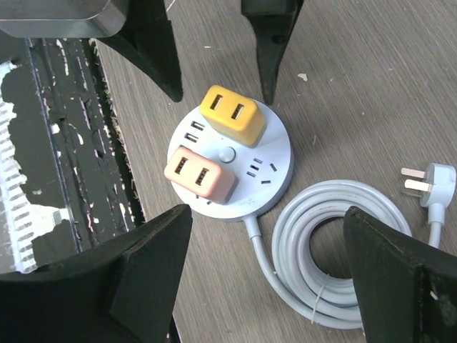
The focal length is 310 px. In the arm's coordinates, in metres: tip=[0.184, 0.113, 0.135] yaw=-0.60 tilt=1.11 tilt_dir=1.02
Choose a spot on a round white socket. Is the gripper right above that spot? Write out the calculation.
Round white socket: pixel (260, 164)
Where the gripper would land: (279, 227)
Offset right in the image ≈ -0.015 m
Offset up in the image ≈ 0.052 m
Image right, in the arm's axes = (cos(yaw), sin(yaw)) = (cos(-0.60), sin(-0.60)) = (0.825, -0.565)
Image up, in the arm's axes = (-sin(yaw), cos(yaw)) = (0.565, 0.825)
Move = offset right × image right + offset up × image up = -0.015 × (0.825, -0.565) + 0.052 × (0.565, 0.825) = (0.017, 0.051) m
Goal = tip + move = (0.184, 0.113) + (0.017, 0.051) = (0.201, 0.164) m
Length of the move = √(0.017² + 0.051²) = 0.054 m
Lined up (within 0.02 m)? 0.054 ≥ 0.02, so no
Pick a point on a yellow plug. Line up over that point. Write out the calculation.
Yellow plug: pixel (231, 113)
Where the gripper would land: (279, 227)
Offset right in the image ≈ -0.030 m
Offset up in the image ≈ 0.078 m
Image right, in the arm's axes = (cos(yaw), sin(yaw)) = (cos(-0.60), sin(-0.60)) = (0.825, -0.565)
Image up, in the arm's axes = (-sin(yaw), cos(yaw)) = (0.565, 0.825)
Move = offset right × image right + offset up × image up = -0.030 × (0.825, -0.565) + 0.078 × (0.565, 0.825) = (0.019, 0.081) m
Goal = tip + move = (0.184, 0.113) + (0.019, 0.081) = (0.203, 0.194) m
Length of the move = √(0.019² + 0.081²) = 0.083 m
Already lined up (within 0.02 m)? 0.083 ≥ 0.02, so no
